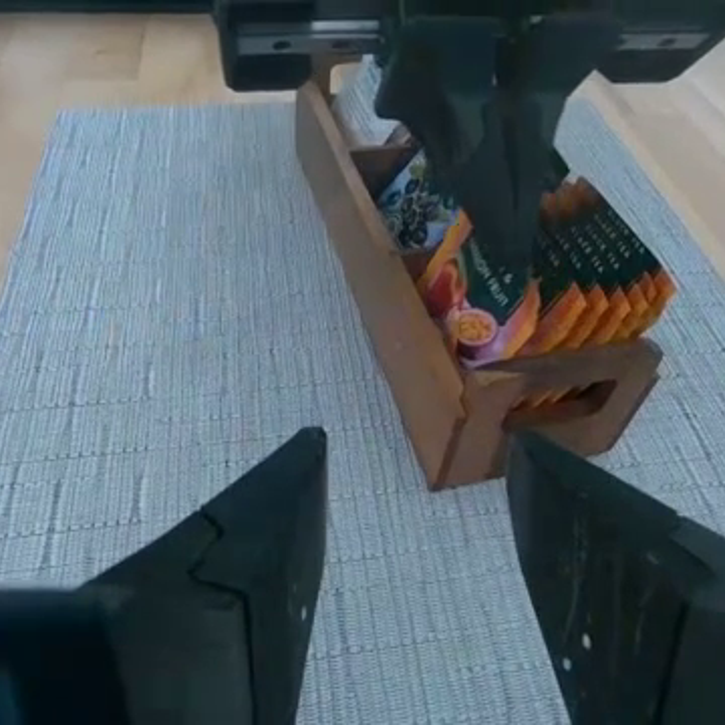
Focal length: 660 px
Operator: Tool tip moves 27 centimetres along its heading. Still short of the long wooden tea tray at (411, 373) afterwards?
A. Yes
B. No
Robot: B. No
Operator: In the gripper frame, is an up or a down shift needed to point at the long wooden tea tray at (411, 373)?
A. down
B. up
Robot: A. down
